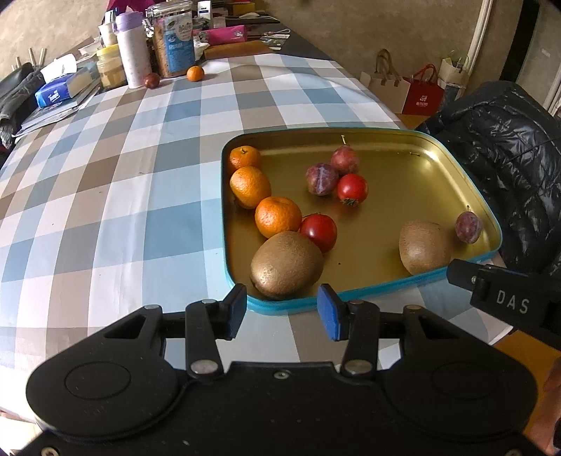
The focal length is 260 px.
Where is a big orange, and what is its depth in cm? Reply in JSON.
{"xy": [277, 214], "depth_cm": 22.8}
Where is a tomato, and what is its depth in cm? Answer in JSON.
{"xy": [318, 227], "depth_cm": 23.0}
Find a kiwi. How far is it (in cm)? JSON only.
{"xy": [287, 263], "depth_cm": 19.0}
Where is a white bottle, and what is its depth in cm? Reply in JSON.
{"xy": [131, 35], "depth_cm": 37.4}
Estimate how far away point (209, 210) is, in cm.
27.3
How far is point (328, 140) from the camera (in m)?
0.327
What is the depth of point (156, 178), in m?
0.300
